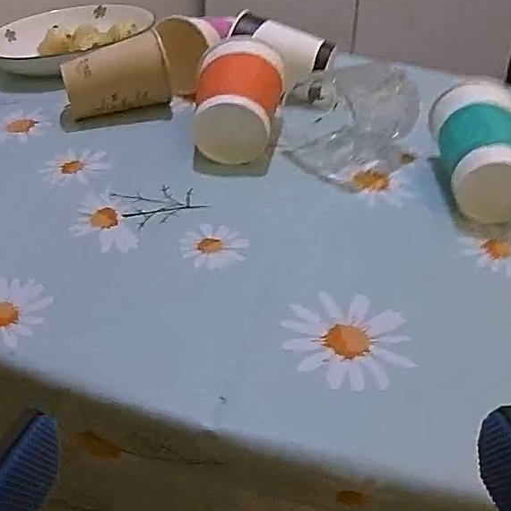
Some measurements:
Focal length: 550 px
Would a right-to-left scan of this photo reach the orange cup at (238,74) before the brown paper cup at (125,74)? yes
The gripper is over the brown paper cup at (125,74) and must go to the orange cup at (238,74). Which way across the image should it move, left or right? right
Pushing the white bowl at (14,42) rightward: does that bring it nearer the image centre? yes
